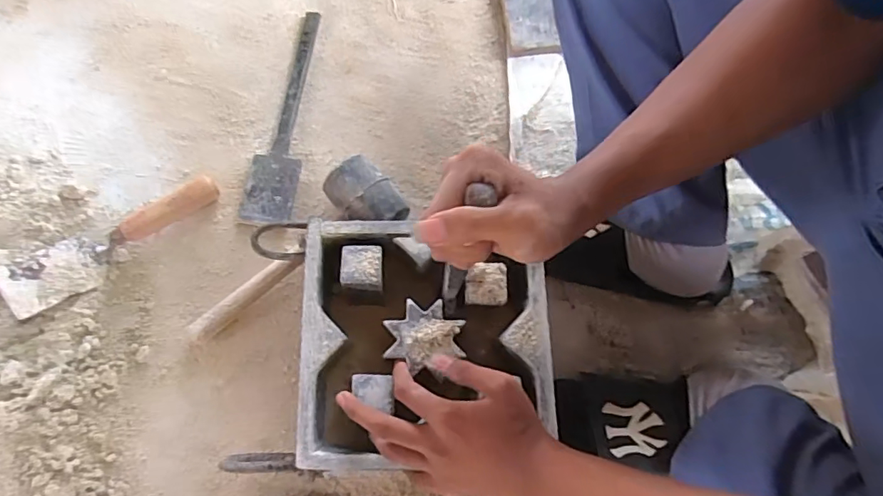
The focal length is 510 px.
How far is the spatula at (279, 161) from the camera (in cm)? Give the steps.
Edges: (315, 12), (263, 225)
Real size: about 29.2 cm
Size in pixels = sqrt((315 - 263)^2 + (225 - 12)^2) = 219 px
Depth = focal length * real size / size in pixels = 510 * 29.2 / 219 = 68.0 cm
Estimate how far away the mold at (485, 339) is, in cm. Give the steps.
Edges: (298, 350), (551, 350)
Real size: about 25.2 cm
Size in pixels = 551 - 298 = 253 px
Depth = focal length * real size / size in pixels = 510 * 25.2 / 253 = 50.8 cm
